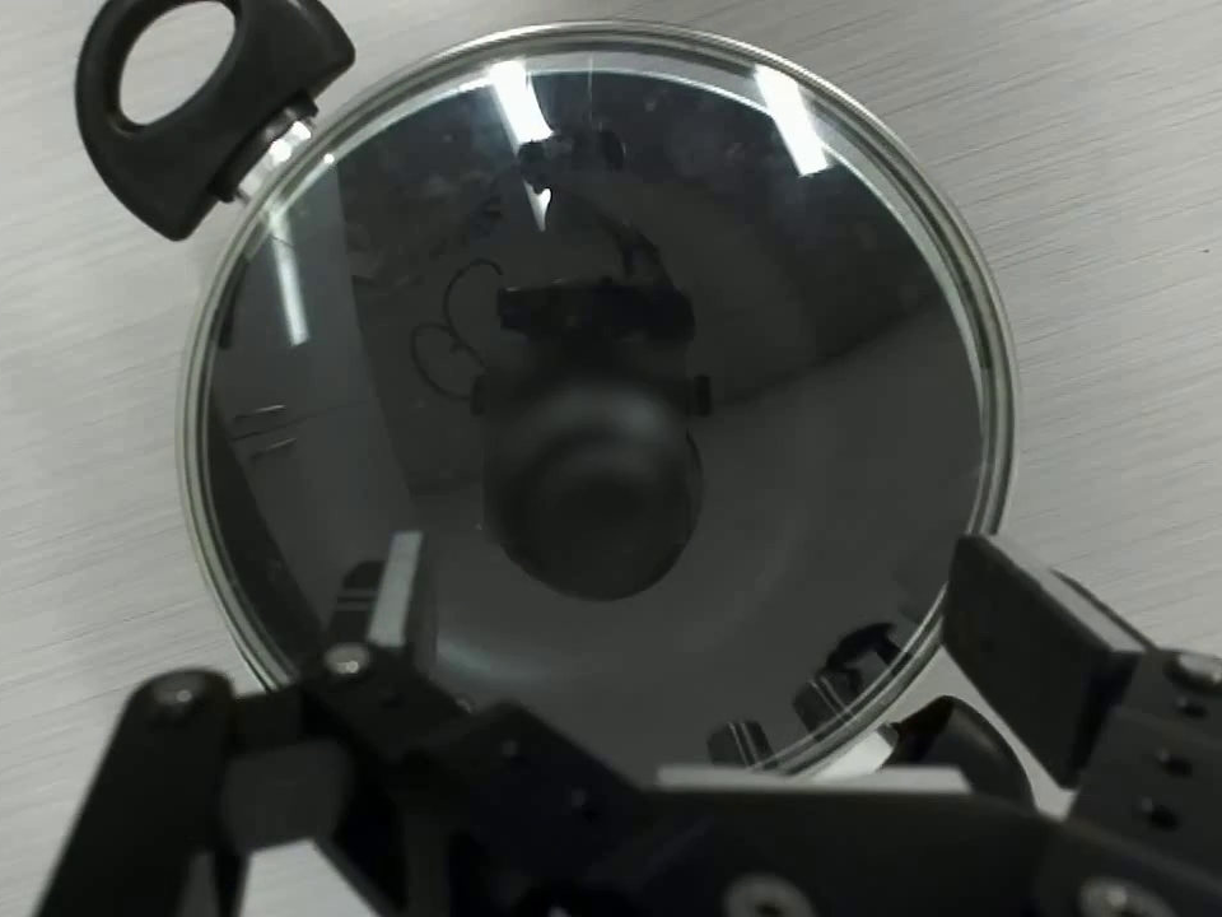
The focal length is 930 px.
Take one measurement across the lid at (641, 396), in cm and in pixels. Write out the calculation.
Real span: about 24.1 cm
Endpoints: (211, 291), (1005, 486)
Span in the image = sqrt((1005 - 211)^2 + (486 - 291)^2) = 818 px
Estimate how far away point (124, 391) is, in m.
0.40
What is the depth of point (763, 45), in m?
0.37
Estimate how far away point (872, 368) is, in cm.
28.9
